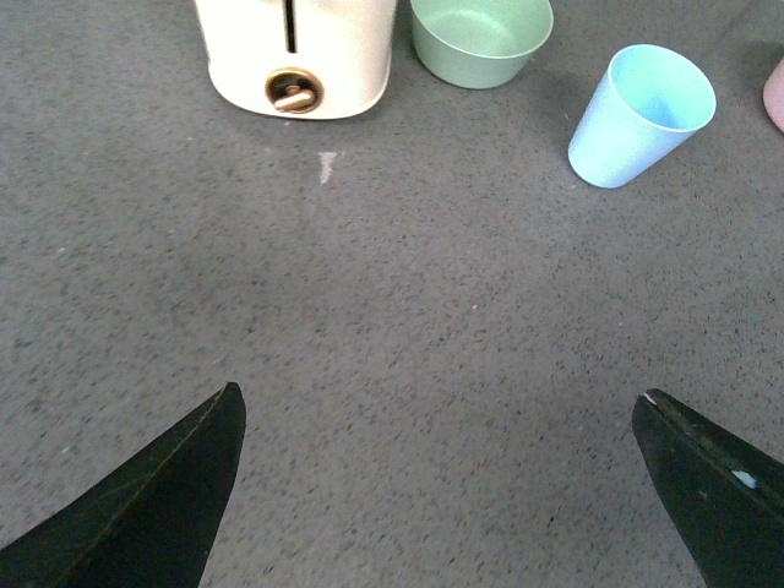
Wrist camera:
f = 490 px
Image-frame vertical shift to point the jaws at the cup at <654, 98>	Up.
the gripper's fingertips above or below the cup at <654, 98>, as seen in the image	Below.
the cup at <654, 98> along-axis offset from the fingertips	31.5 cm.
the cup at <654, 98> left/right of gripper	Right.
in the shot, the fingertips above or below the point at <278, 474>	Above.
